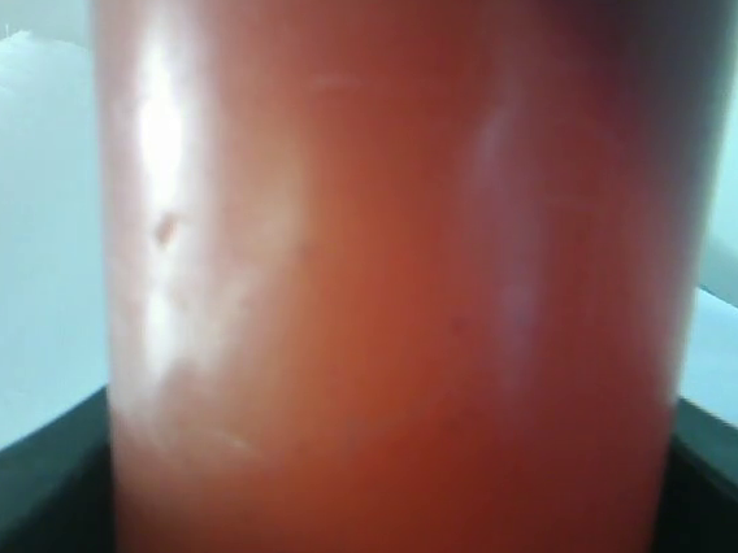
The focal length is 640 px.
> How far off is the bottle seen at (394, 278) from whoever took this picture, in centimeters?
Approx. 6.3 cm.
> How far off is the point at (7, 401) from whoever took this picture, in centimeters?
Approx. 41.9 cm.
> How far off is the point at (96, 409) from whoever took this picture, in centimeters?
Approx. 9.4 cm.
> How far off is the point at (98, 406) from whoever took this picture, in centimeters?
Approx. 9.5 cm.
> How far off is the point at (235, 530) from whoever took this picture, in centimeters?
Approx. 7.3 cm.
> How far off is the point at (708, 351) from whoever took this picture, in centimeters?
Approx. 53.5 cm.
